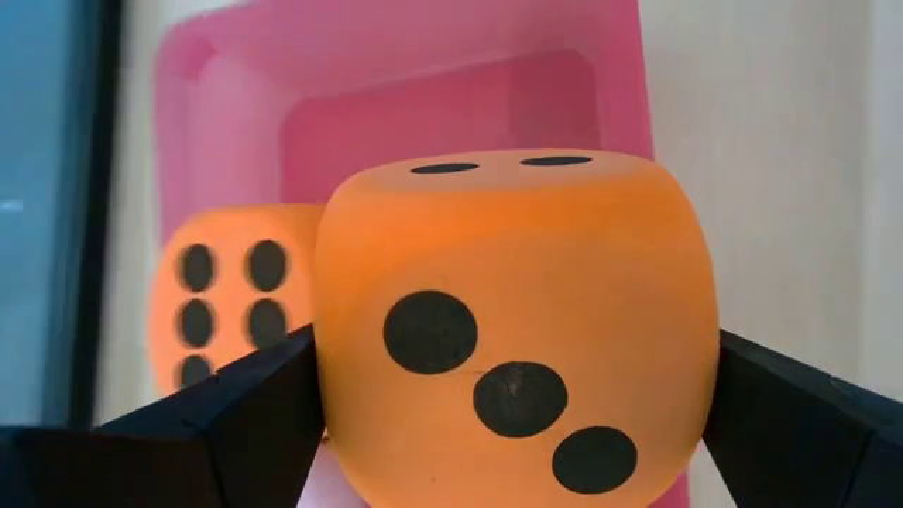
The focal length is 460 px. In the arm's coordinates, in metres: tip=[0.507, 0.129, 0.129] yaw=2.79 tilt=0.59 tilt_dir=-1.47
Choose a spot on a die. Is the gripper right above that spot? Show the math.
Die: pixel (515, 323)
Spot straight below the gripper: (497, 337)
Error right in the image: about 0.010 m
Error up in the image: about 0.003 m
Image right, in the arm's axes = (cos(yaw), sin(yaw)) = (cos(2.79), sin(2.79)) = (-0.939, 0.344)
Image up, in the arm's axes = (-sin(yaw), cos(yaw)) = (-0.344, -0.939)
Move = error right * image right + error up * image up = 0.010 * (-0.939, 0.344) + 0.003 * (-0.344, -0.939) = (-0.010, 0.001) m
New position = tip + move = (0.507, 0.129) + (-0.010, 0.001) = (0.497, 0.130) m
Length of the move = sqrt((-0.010)^2 + 0.001^2) = 0.010 m
Lined up (within 0.02 m)? 0.010 < 0.02, so yes
